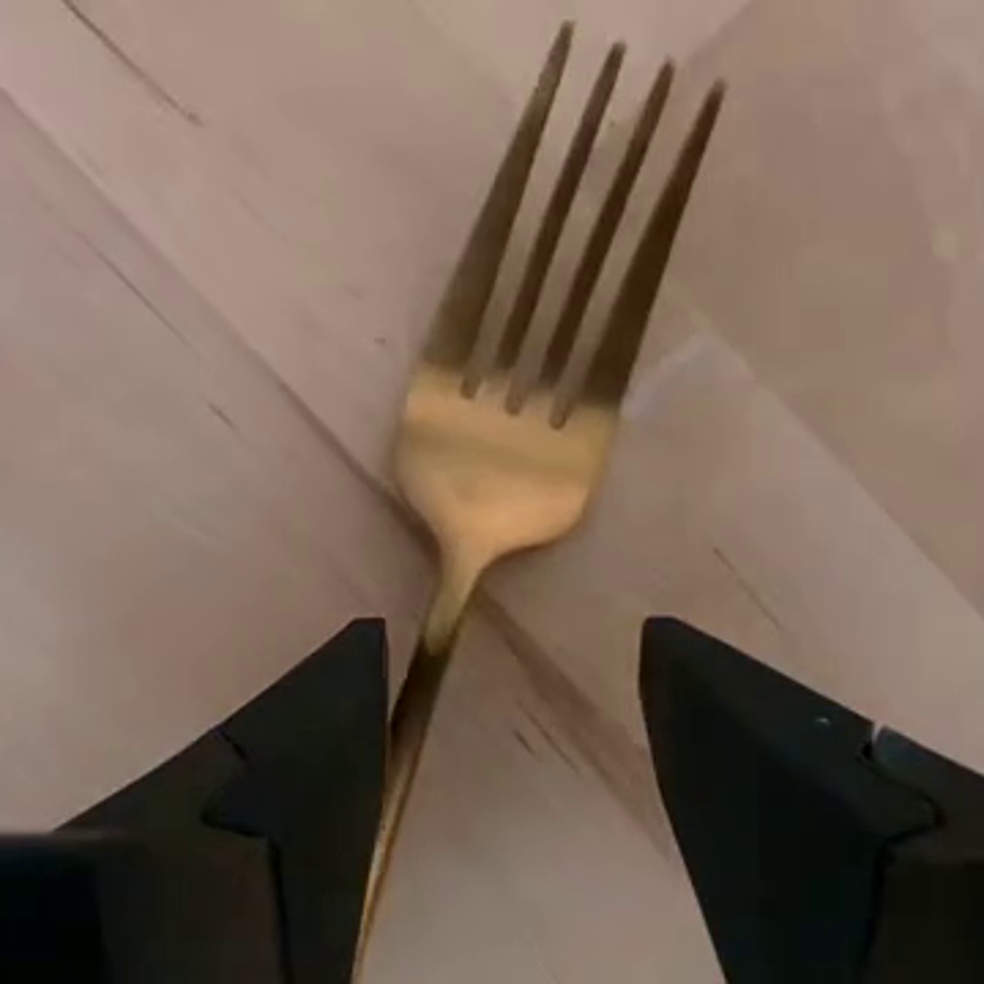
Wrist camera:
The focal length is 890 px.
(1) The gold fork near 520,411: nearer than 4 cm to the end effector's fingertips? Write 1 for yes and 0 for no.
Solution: 1
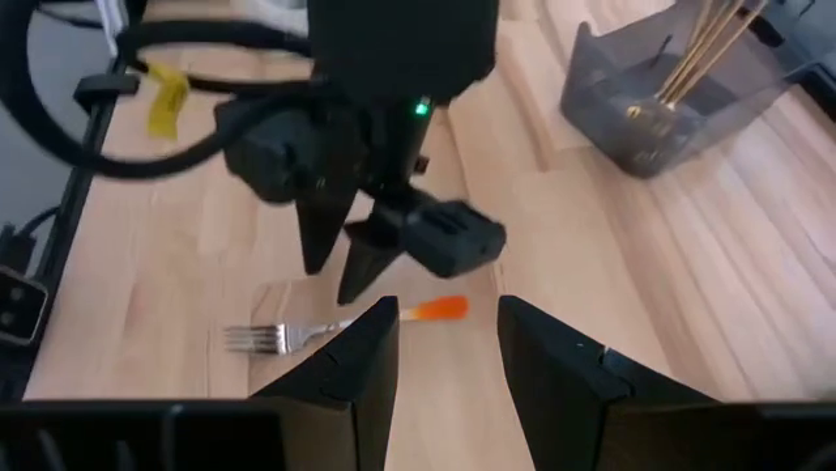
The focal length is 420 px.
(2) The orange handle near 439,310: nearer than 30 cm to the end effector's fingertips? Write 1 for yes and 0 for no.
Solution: 1
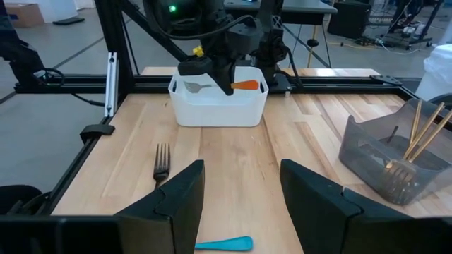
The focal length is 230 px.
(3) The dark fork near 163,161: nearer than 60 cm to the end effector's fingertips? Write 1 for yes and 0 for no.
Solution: 1
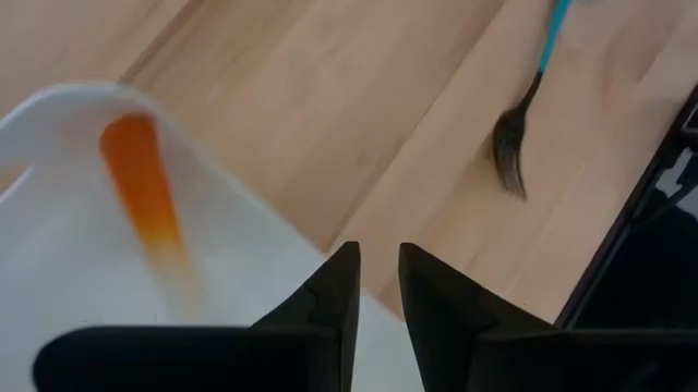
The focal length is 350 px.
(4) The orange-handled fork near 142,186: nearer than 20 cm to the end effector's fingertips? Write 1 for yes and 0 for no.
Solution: 1
